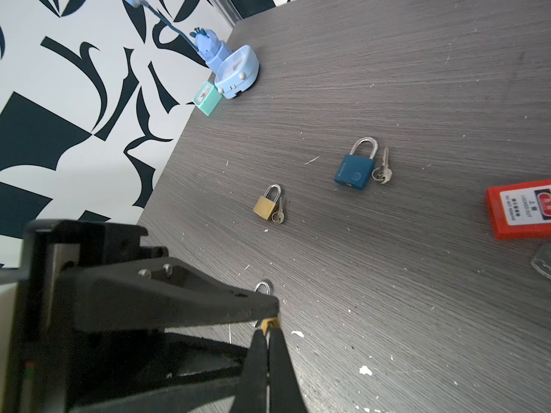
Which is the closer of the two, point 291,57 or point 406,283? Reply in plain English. That would be point 406,283.
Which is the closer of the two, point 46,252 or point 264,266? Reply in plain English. That would be point 46,252.
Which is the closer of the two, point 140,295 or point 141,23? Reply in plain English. That would be point 140,295.
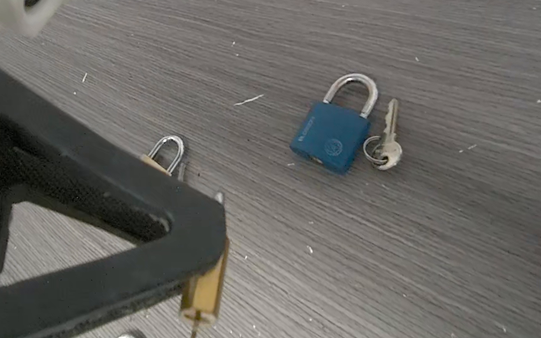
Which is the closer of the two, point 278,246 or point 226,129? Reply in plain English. That would be point 278,246.
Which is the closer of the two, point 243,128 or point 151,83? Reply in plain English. That would be point 243,128.
